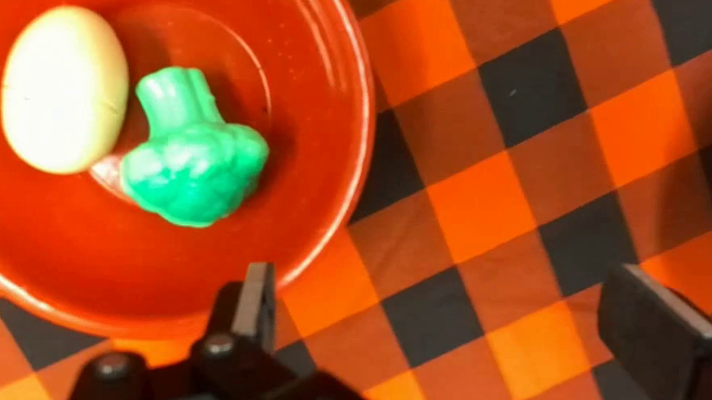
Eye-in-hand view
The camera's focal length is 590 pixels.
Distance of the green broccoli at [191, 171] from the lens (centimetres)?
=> Around 21.6 centimetres.
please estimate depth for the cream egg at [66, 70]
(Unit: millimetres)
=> Close to 220 millimetres.
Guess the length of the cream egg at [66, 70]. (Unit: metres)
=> Probably 0.063 metres.
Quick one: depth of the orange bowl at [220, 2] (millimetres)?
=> Estimated at 244 millimetres.
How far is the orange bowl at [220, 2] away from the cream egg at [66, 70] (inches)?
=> About 2.7 inches.
